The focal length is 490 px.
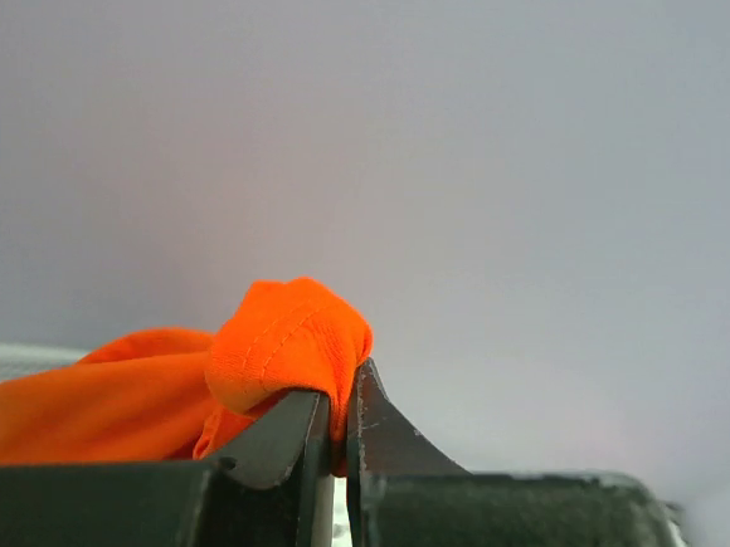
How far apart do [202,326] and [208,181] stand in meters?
0.186

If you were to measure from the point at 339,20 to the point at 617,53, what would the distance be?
173mm

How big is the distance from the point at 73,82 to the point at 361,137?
0.613ft

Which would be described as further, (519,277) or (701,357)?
(701,357)

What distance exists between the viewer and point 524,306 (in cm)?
45.8

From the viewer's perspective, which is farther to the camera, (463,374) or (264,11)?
(463,374)

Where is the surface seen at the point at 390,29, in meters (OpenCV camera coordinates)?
(0.015, -0.145, 0.292)

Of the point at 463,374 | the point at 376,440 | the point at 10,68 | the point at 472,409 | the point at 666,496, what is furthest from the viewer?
the point at 666,496

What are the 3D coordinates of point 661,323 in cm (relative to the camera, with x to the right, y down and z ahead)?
(29.3, 5.0, 47.5)

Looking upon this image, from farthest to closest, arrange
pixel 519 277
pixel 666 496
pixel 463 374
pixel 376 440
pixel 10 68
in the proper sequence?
pixel 666 496, pixel 463 374, pixel 519 277, pixel 10 68, pixel 376 440

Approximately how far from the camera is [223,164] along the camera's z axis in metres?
0.354

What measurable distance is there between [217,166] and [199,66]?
0.072 m

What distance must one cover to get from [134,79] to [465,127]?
21.7cm

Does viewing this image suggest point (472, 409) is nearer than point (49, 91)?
No

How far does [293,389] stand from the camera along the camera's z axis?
0.113 meters

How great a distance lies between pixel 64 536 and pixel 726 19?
0.388m

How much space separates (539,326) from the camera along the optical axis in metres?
0.480

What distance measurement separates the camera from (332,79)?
12.30 inches

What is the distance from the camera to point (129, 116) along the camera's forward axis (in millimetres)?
329

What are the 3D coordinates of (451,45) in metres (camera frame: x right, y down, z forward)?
(0.052, -0.138, 0.298)

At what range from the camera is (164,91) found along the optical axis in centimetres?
31.7

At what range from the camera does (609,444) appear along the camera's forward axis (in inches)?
26.32

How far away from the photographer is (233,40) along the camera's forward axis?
29.6cm
